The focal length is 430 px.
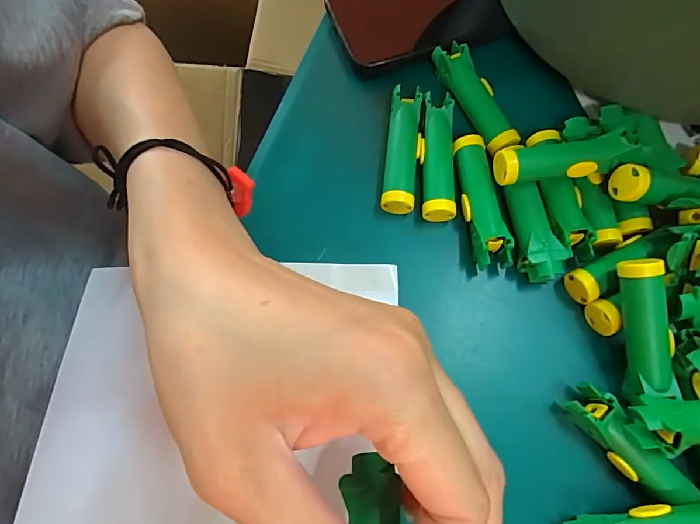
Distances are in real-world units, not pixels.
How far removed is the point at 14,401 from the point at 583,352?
33.0cm

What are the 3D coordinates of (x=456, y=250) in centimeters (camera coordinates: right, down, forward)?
(6.3, -0.7, 25.5)

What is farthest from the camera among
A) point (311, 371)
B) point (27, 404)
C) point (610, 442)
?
point (27, 404)

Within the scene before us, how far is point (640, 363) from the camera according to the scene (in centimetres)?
21.8

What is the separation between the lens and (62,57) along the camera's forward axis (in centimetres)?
21.4

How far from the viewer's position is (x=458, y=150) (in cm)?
25.9

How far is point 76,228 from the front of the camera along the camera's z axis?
29.6 cm

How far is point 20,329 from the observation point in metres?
0.264

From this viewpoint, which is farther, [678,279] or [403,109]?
[403,109]

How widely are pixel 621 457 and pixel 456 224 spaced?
14.4 centimetres

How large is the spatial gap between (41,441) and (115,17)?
0.229 meters

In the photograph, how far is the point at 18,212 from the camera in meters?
0.261

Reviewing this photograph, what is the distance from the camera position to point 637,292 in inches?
8.87

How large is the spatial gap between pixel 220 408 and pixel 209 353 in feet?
0.046

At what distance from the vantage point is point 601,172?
0.240 metres

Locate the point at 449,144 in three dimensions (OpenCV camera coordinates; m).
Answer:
(0.061, -0.072, 0.262)

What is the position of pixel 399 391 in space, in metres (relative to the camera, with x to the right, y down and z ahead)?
(0.012, 0.032, 0.105)

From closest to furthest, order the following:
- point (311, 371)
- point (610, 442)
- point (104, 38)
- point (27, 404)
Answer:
1. point (311, 371)
2. point (610, 442)
3. point (104, 38)
4. point (27, 404)

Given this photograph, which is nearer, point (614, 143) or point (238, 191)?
point (238, 191)

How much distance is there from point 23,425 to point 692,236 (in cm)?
38.4

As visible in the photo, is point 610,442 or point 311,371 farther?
point 610,442

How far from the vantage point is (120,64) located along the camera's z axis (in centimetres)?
23.7

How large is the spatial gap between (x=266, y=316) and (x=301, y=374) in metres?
0.020
